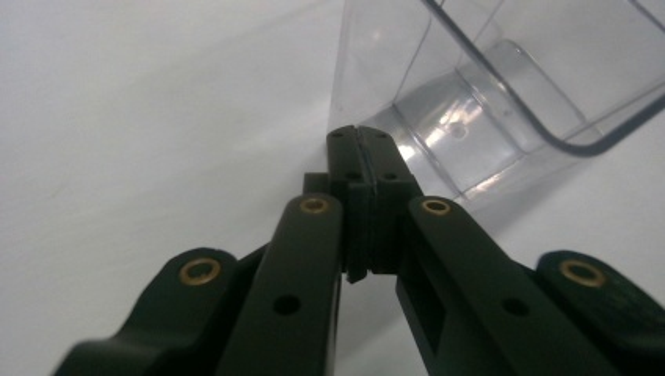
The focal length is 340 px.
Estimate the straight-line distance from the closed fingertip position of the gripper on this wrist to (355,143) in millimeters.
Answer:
12

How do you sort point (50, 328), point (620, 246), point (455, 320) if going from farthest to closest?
point (620, 246) → point (50, 328) → point (455, 320)

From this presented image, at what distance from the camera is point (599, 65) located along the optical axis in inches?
7.32

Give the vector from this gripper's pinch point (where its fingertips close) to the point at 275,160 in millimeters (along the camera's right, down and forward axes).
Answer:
(-30, -8, 45)

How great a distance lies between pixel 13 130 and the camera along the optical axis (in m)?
0.146

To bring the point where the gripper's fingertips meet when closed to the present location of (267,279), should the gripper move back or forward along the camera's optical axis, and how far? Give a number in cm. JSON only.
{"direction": "back", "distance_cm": 4.8}

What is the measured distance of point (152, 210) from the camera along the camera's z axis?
141 millimetres

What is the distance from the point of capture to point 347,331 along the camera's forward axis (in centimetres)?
13.3

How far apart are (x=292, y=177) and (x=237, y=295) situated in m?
0.090

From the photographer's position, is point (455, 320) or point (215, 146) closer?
point (455, 320)

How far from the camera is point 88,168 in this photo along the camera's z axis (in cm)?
14.4

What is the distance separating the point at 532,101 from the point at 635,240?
0.264ft

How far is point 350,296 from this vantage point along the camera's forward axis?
0.451 feet

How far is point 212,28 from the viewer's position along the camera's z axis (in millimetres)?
172

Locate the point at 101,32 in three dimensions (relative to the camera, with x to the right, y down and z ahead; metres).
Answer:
(-0.113, -0.077, 0.165)

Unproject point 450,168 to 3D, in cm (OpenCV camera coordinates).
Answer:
(5.5, -0.9, 15.9)

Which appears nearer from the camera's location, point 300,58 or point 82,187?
point 82,187

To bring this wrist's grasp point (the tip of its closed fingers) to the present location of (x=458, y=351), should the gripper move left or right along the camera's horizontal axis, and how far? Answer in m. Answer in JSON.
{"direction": "right", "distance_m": 0.017}

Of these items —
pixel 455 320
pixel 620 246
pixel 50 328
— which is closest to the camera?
pixel 455 320

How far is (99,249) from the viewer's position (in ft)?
0.442

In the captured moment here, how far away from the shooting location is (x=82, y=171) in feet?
0.471

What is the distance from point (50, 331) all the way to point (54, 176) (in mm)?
62

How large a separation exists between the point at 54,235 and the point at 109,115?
0.056 meters

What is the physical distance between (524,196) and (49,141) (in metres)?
0.214

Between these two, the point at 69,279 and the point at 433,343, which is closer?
the point at 433,343

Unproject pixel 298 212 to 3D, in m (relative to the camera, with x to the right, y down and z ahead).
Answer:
(-0.008, 0.006, 0.080)

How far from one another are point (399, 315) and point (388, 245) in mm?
60
